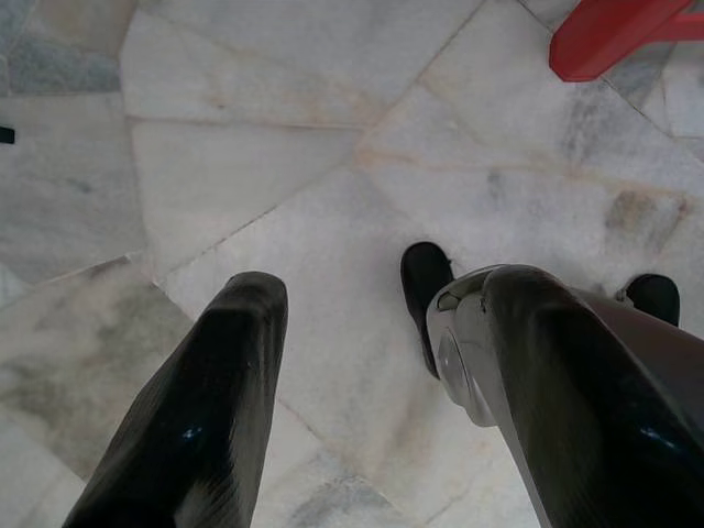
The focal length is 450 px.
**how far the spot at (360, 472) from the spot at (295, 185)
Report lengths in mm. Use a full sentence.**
The estimated distance from the spot at (295, 185) to the spot at (360, 472) is 428 mm.

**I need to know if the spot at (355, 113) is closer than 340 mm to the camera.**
No

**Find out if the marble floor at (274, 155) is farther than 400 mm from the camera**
Yes

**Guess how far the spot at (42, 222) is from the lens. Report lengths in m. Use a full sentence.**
The camera is separated from the spot at (42, 222) by 0.666 m.

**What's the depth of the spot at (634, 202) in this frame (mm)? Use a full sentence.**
The distance from the camera to the spot at (634, 202) is 617 mm.

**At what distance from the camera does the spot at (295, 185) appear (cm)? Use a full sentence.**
The depth of the spot at (295, 185) is 64.1 cm.

